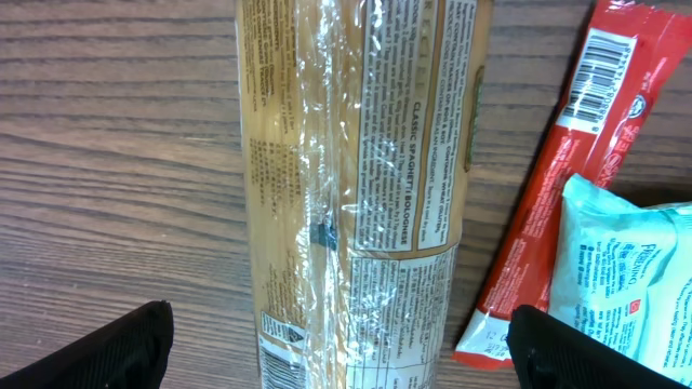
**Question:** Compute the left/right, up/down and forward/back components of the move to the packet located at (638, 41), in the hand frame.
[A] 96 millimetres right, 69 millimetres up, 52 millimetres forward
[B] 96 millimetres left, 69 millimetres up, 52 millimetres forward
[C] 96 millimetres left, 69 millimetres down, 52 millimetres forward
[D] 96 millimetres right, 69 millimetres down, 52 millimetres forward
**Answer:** A

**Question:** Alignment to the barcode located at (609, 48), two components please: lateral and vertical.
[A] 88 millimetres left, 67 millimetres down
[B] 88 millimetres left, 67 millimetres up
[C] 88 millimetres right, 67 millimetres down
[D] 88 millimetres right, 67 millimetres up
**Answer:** D

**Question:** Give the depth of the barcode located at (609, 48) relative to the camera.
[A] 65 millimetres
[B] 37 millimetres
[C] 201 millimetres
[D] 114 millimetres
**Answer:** D

